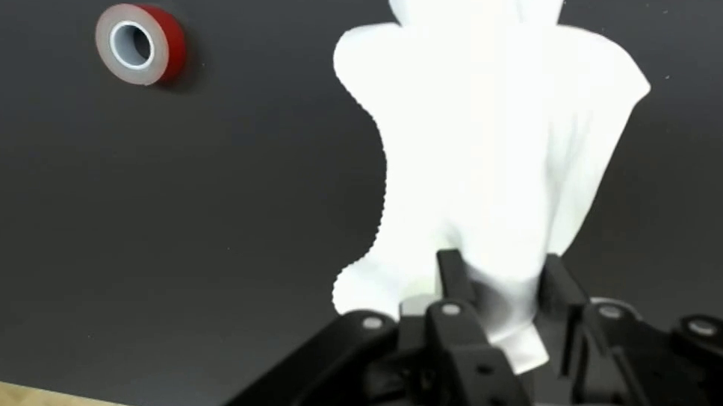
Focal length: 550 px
Query: is pixel column 113, row 4 further away than 900 millimeters from cam
Result: no
Query: Roughly how far is pixel column 76, row 116 from pixel column 299, row 24 in the actual scene? [millimeters]
Result: 193 millimeters
Query: Which is further off, pixel column 317, row 39 or pixel column 27, row 139?
Result: pixel column 27, row 139
Query: Give the depth of pixel column 57, row 194 relative to the camera. [millimeters]
Result: 469 millimeters
Query: Which of the two, pixel column 28, row 248 or pixel column 299, row 24, is further from the camera?
Result: pixel column 28, row 248
